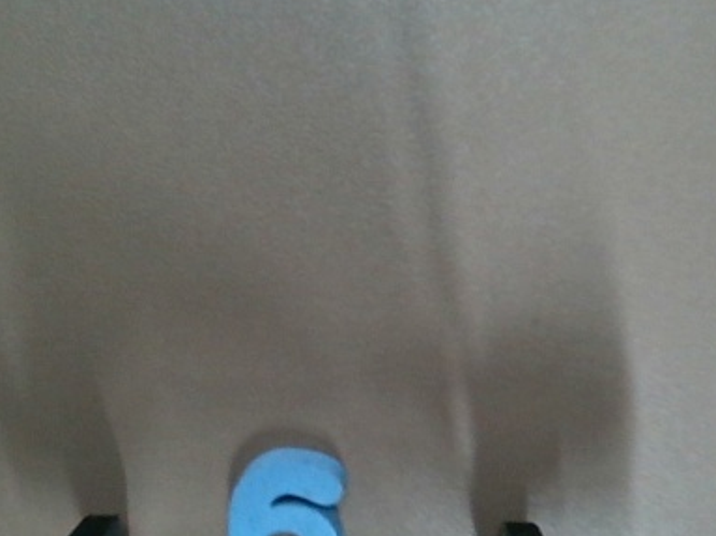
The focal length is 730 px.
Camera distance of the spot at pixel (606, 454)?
Roughly 0.147 m.
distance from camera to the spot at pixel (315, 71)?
Roughly 0.141 m.
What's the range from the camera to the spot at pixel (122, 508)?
Roughly 0.155 m.
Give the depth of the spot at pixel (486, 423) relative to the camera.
Roughly 0.147 m.
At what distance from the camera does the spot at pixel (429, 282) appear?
Roughly 0.144 m.
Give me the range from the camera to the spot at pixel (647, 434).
Roughly 0.145 m.
